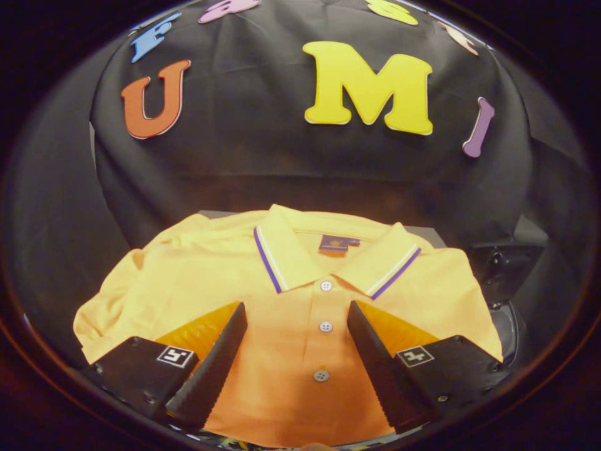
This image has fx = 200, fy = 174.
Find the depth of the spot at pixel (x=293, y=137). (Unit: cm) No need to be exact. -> 53
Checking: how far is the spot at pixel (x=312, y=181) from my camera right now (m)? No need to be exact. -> 0.62
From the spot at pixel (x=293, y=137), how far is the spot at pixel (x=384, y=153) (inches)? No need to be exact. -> 11
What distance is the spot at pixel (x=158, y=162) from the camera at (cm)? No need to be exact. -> 60
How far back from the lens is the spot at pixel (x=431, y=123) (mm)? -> 417
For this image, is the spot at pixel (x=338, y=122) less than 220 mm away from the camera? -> nope
